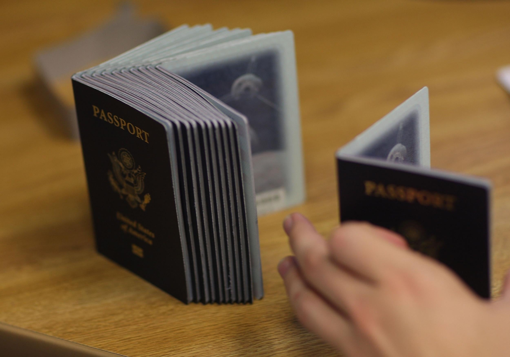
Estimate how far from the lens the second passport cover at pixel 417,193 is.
~19in

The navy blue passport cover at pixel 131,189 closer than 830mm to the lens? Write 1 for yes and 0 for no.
1

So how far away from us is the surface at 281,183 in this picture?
~26in

